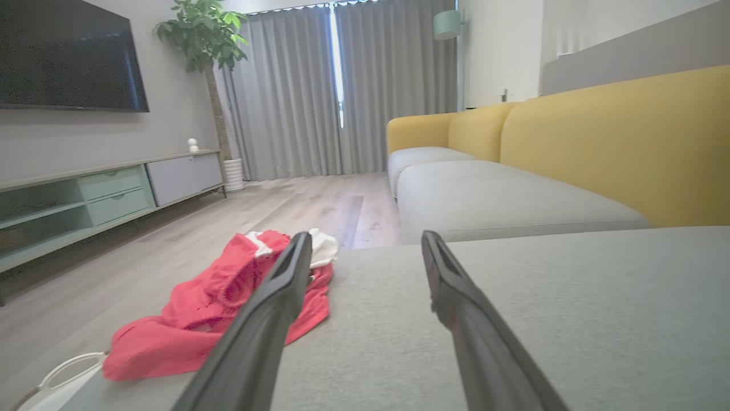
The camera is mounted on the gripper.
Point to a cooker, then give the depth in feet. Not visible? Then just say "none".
none
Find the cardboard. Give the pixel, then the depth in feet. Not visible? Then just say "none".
none
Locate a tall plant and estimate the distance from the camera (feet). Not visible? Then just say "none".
205,33, 9 ft
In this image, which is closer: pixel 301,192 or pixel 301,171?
That would be pixel 301,192.
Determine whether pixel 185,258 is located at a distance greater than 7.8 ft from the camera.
no
